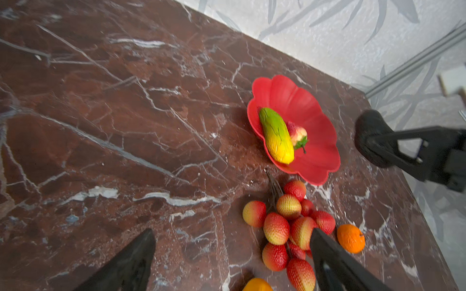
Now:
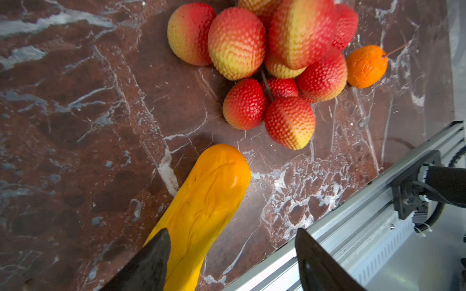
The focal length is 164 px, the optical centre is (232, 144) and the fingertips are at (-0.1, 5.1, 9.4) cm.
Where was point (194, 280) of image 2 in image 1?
out of view
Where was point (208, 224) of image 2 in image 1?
out of view
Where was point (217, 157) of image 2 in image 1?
[259, 290]
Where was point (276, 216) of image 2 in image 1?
out of view
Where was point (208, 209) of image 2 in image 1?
out of view
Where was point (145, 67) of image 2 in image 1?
[228, 223]
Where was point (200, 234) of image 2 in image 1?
out of view
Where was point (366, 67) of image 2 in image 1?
[350, 239]
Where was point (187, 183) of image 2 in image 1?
out of view
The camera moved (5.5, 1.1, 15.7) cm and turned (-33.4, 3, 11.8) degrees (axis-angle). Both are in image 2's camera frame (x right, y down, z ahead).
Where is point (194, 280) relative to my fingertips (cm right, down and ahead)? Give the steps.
Match in image 1: out of view, so can't triangulate
Depth by eye ≈ 11.0 cm
Right of the camera ≈ -2.5 cm
Down from the camera ≈ 8.6 cm
Offset = (right, down, depth) - fingertips = (-2.5, 8.6, 11.0) - (-0.1, 5.1, 9.4) = (-2.4, 3.5, 1.6) cm
Between the fingers? no
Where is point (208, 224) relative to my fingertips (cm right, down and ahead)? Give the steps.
Match in image 1: out of view, so can't triangulate
Depth by eye ≈ 10.7 cm
Right of the camera ≈ -1.6 cm
Down from the camera ≈ 4.9 cm
Offset = (right, down, depth) - fingertips = (-1.6, 4.9, 10.7) - (-0.1, 5.1, 9.4) = (-1.5, -0.2, 1.3) cm
Between the fingers? maybe
